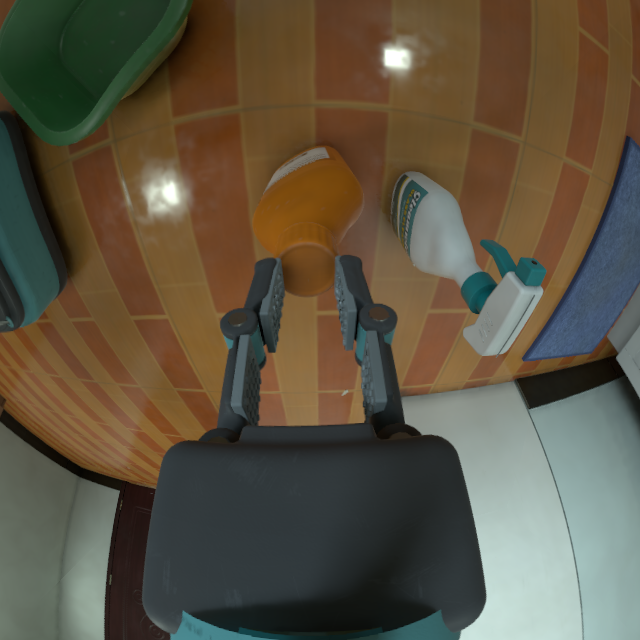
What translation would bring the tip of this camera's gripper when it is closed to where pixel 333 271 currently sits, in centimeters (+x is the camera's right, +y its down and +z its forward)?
(1.3, -1.3, 1.6)

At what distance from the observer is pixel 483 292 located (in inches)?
7.71

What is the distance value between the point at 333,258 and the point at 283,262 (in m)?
0.03

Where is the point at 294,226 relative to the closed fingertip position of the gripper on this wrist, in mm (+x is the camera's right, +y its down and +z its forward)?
(-9, -41, 19)

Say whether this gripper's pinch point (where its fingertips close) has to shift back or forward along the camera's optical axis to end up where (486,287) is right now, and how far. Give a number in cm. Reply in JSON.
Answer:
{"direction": "forward", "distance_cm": 5.8}

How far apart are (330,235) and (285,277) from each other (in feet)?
0.12

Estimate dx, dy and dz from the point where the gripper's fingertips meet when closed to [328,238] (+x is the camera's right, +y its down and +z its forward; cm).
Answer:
(1.0, -3.2, 1.4)

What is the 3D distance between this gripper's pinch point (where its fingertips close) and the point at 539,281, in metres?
0.15

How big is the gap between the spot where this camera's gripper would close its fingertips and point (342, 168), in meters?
0.12

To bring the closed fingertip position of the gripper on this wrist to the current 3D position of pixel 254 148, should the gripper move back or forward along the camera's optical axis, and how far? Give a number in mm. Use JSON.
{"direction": "forward", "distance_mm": 172}

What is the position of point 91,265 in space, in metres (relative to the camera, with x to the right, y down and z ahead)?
(-0.443, -0.106, 0.400)

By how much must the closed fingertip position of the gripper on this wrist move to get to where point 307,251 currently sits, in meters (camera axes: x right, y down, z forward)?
(-0.001, -0.022, 0.007)

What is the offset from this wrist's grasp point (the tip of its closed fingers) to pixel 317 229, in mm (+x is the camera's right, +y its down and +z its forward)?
(4, -37, 14)

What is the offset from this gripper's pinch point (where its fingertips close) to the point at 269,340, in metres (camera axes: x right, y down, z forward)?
(-0.016, 0.022, -0.019)

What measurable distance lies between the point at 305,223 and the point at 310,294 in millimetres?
42

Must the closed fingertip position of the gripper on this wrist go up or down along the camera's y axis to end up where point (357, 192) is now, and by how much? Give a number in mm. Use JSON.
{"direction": "up", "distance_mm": 84}

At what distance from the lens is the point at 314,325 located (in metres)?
0.53

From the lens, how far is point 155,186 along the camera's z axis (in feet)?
1.07

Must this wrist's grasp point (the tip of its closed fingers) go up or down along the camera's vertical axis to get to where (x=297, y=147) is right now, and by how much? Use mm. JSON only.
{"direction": "up", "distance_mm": 211}

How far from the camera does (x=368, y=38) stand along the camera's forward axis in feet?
0.68
